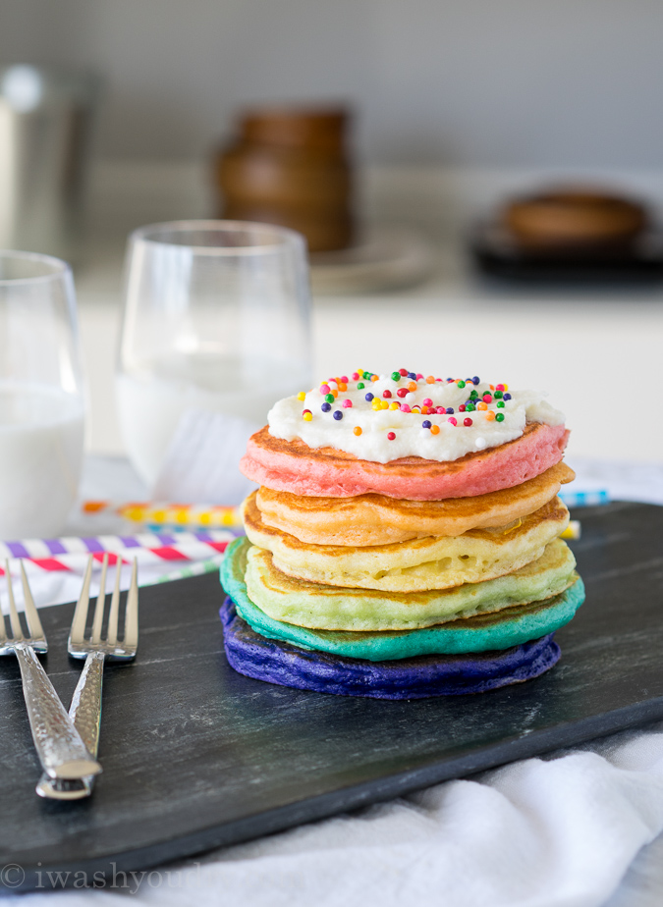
length the yellow pancake at pixel <414, 554> please
Tell me briefly.
The actual length of the yellow pancake at pixel <414, 554> is close to 0.097 m.
Estimate depth: the orange pancake at pixel <404, 513>. Tell me briefly.
The distance between the lens and the orange pancake at pixel <404, 513> is 0.502 m.
Would the clear drinking glass at pixel <209, 329> go between two walls 0.047 m apart? True or false?
False
